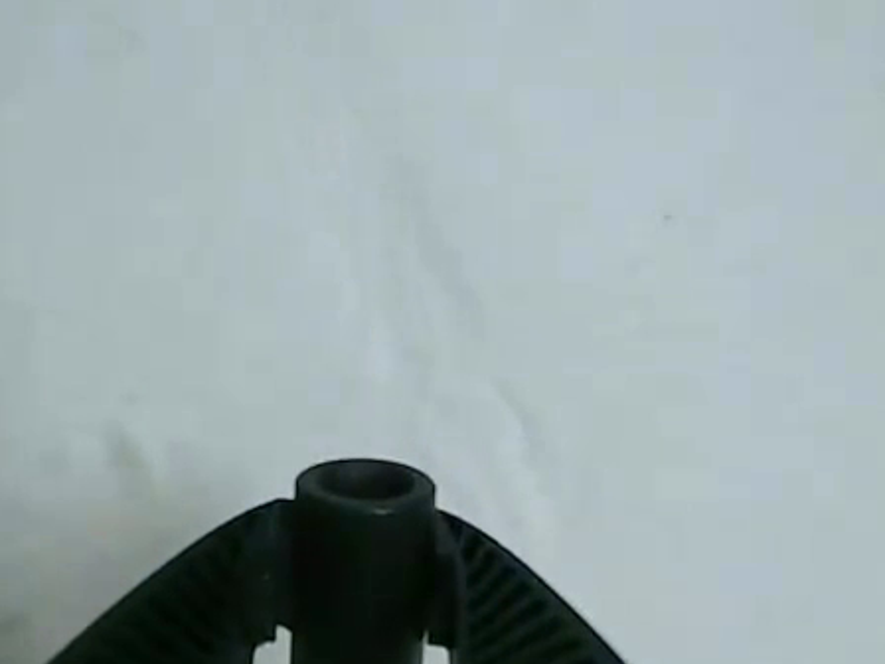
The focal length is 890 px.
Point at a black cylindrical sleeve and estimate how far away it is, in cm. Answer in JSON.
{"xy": [362, 625], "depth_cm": 12.2}
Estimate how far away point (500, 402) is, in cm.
19.5
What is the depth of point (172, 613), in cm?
10.6
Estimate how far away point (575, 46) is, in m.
0.21
